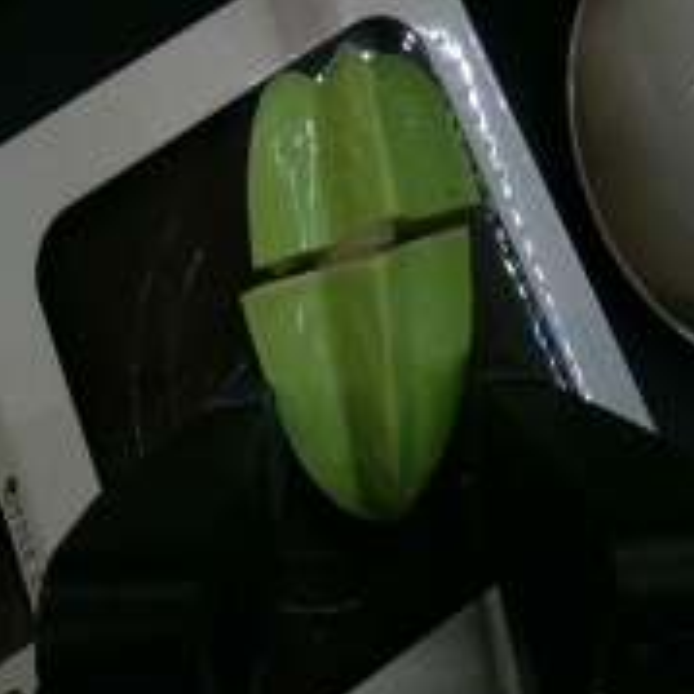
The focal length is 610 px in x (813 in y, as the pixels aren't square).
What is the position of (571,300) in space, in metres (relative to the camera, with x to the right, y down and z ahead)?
(0.059, -0.009, 0.161)

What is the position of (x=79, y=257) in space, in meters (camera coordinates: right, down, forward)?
(-0.071, -0.018, 0.160)

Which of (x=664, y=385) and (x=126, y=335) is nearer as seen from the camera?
(x=126, y=335)

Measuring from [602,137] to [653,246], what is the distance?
27mm

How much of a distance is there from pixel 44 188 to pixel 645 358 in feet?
0.577

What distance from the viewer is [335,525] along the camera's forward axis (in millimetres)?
154

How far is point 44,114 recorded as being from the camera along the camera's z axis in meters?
0.188

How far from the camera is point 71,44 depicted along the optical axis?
0.192 metres

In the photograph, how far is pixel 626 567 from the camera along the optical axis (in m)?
0.073

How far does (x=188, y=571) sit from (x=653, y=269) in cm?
15.2

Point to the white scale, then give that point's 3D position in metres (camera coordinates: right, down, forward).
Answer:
[75,312], at (-0.071, -0.007, 0.158)

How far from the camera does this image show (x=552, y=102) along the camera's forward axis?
0.627ft

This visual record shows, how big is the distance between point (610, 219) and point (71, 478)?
159 mm

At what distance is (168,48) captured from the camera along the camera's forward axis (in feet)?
0.539

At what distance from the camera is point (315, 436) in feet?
0.403

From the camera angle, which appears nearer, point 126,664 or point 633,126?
point 126,664

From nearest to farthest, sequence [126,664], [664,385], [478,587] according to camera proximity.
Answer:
[126,664]
[478,587]
[664,385]

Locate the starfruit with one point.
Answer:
(370, 273)

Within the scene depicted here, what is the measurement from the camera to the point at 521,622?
11.0cm
